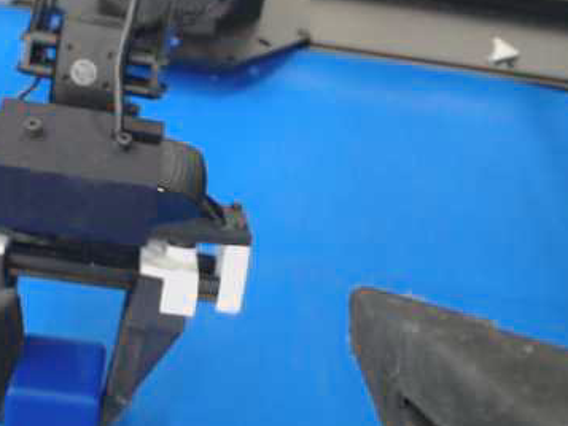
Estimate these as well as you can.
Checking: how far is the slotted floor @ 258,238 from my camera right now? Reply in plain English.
The camera can't see the slotted floor from here.

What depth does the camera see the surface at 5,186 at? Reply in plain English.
The range from the camera to the surface at 5,186 is 337 millimetres.

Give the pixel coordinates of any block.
53,398

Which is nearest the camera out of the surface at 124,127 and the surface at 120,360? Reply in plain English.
The surface at 124,127 and the surface at 120,360 differ in depth, and the closer of them is the surface at 124,127.

